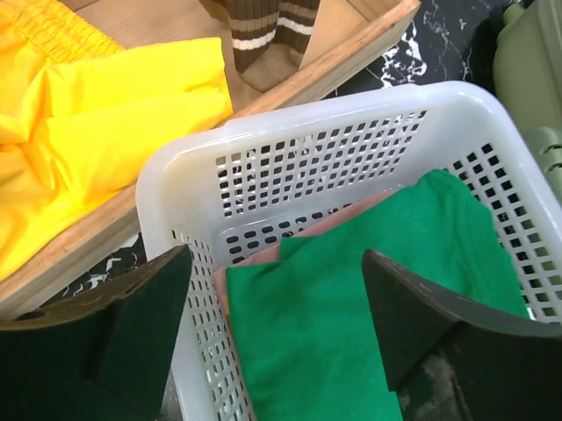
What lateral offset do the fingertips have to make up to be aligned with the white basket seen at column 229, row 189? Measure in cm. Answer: Left 4 cm
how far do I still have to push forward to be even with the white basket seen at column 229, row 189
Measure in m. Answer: About 0.10 m
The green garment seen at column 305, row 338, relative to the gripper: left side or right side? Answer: Right
